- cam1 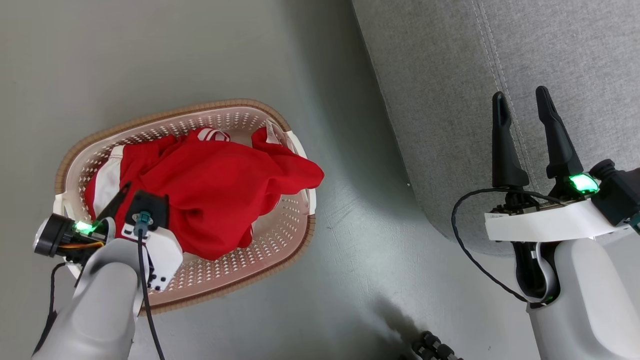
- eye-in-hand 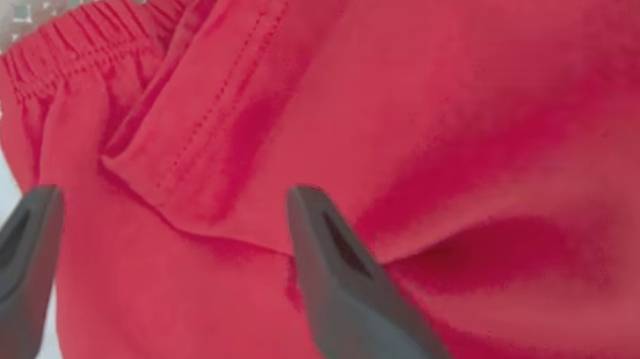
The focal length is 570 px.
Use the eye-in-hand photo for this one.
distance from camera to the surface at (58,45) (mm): 146
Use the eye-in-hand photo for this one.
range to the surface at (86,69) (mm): 146
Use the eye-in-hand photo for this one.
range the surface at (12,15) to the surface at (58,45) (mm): 23
